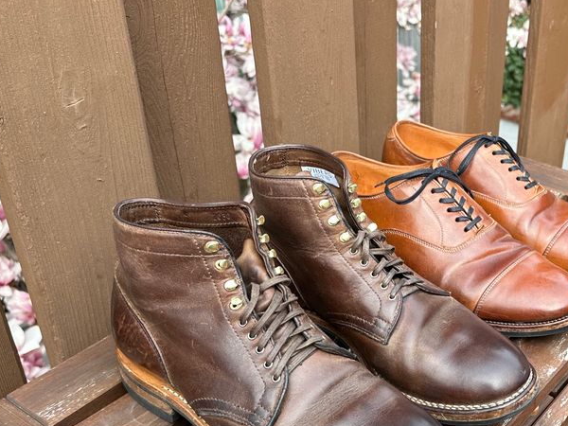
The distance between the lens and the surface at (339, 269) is 85cm.
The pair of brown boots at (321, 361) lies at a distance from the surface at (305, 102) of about 38cm.
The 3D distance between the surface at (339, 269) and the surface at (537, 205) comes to 28cm.
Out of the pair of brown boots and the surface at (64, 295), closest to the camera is the pair of brown boots.
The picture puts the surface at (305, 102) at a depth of 108cm.
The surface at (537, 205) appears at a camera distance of 106cm.
